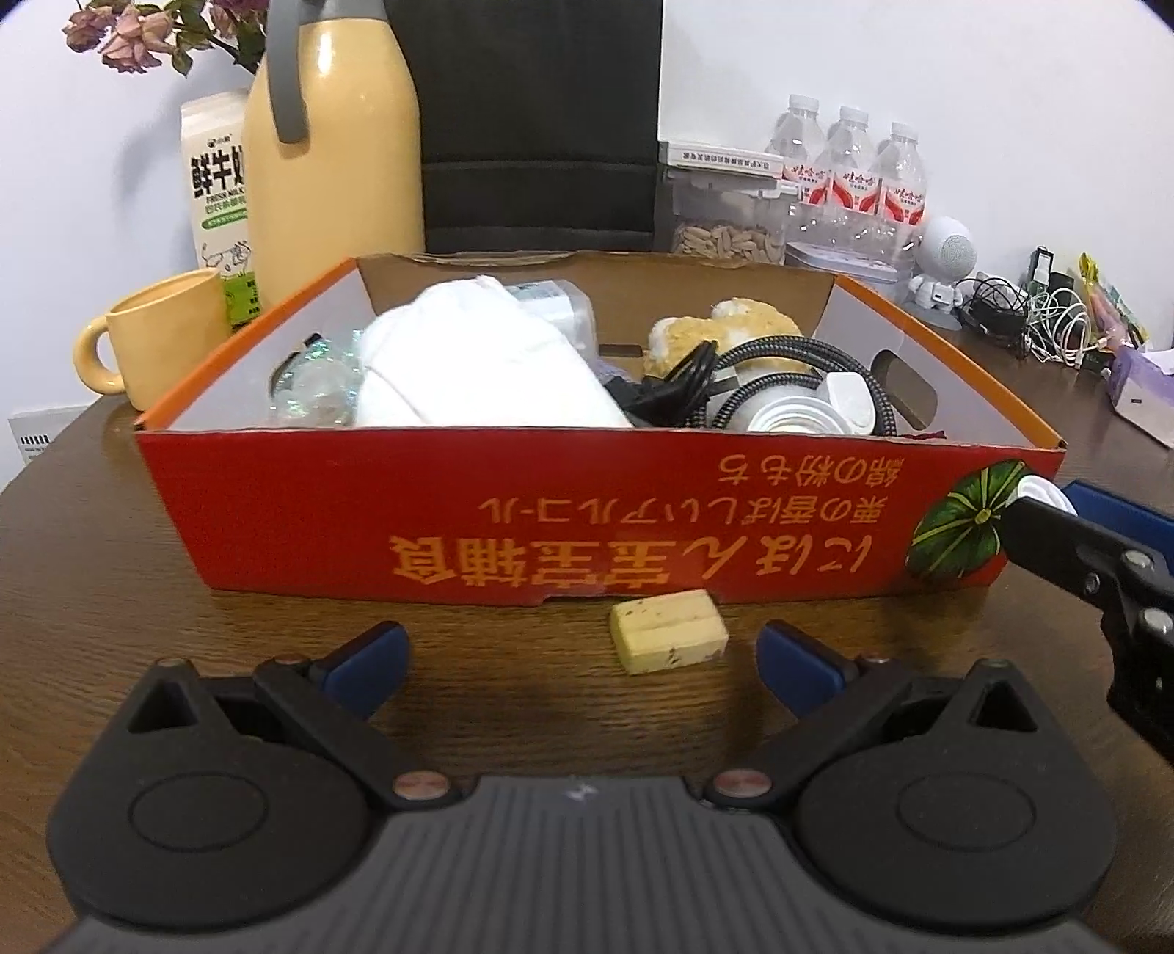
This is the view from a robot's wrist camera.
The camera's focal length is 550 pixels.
Prompt: What translation vector, in millimeters, points from the camera to the yellow plush toy? Axes: x forward, y left, z up.
Response: [248, -73, 82]

